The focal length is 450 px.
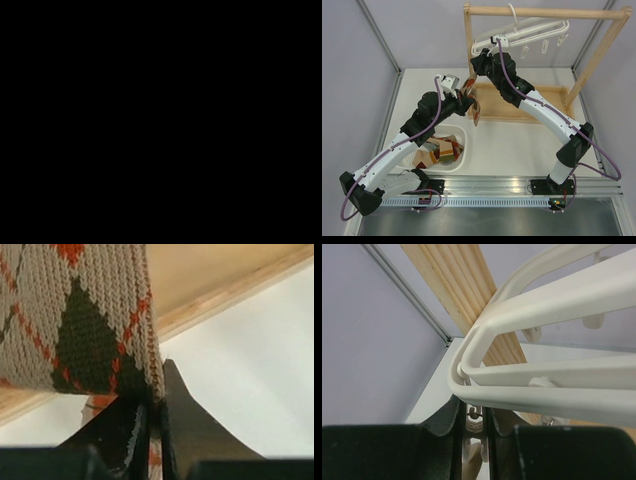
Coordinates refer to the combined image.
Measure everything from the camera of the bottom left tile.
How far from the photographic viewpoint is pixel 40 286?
10.5 centimetres

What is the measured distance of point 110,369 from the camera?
0.104m

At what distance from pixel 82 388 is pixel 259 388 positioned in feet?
1.498

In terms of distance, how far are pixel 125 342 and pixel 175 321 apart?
387 mm

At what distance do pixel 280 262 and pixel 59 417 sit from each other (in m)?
0.333

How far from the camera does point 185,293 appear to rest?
0.560 metres

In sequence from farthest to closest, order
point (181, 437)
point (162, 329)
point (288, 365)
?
point (288, 365), point (162, 329), point (181, 437)

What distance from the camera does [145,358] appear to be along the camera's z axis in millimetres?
102

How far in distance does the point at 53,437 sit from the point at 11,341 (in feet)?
1.144

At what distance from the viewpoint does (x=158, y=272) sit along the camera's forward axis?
0.560 meters

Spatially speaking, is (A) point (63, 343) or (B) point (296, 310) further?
(B) point (296, 310)

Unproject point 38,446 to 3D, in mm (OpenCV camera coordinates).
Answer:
(-112, 79, 437)

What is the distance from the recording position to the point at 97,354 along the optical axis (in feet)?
0.339

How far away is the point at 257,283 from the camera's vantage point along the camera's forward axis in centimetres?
54.8

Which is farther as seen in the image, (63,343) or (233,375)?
(233,375)

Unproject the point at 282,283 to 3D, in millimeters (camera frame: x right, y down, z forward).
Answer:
(177, -110, 626)

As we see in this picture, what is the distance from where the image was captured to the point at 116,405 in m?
0.111

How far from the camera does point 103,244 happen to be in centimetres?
9.6

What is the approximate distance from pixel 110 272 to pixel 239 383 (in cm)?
45.5

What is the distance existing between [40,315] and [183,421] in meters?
0.041

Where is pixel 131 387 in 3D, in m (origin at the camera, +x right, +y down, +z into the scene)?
(-0.006, 0.006, 0.106)

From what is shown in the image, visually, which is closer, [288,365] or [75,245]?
[75,245]

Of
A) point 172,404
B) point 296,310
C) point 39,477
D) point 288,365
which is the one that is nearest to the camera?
point 39,477
